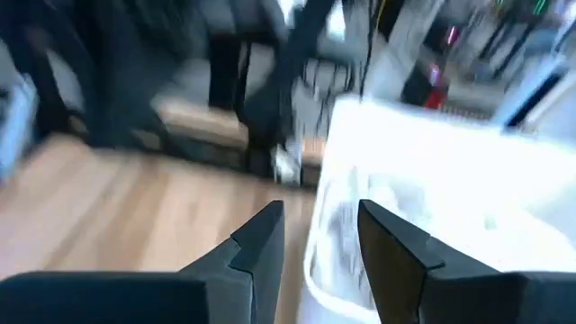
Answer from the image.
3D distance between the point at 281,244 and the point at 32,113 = 549 mm
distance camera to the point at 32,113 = 453 mm
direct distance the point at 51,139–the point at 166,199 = 237 mm
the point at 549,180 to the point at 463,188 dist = 100 mm
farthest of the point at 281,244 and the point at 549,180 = the point at 549,180
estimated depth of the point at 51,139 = 507 mm
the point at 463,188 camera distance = 431 mm
